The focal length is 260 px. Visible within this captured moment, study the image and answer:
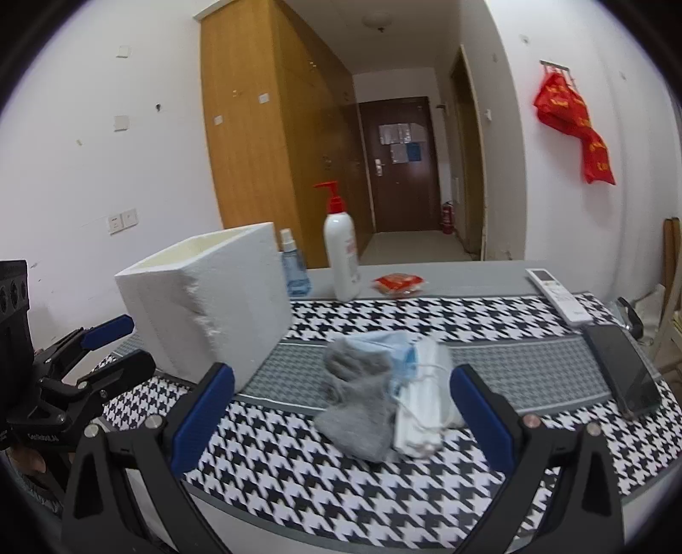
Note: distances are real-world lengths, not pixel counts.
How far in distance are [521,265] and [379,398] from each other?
18.74 inches

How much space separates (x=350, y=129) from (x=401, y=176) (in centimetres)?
110.9

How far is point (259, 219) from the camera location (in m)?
1.56

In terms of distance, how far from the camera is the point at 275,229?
156.5 cm

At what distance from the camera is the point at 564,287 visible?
12.65 inches

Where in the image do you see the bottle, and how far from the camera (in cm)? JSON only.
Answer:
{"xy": [341, 255], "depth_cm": 41.2}

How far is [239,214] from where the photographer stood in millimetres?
1579

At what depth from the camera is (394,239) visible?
11.437 ft

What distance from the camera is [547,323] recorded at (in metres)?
0.28

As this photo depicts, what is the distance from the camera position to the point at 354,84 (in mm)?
2985

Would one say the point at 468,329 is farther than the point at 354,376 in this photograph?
Yes

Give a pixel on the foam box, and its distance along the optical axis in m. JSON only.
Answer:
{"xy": [213, 306], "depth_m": 0.239}

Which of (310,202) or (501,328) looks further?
(310,202)

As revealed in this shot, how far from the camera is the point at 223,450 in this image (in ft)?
0.65

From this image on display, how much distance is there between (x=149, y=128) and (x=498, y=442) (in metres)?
1.69

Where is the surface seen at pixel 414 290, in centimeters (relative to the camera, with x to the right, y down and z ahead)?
(12.7, 0.0, 44.5)

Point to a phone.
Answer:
[622, 371]

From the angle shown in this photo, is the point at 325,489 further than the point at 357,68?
No

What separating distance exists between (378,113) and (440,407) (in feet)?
13.11

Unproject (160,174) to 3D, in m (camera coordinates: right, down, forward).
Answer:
(-0.998, -0.642, 1.084)
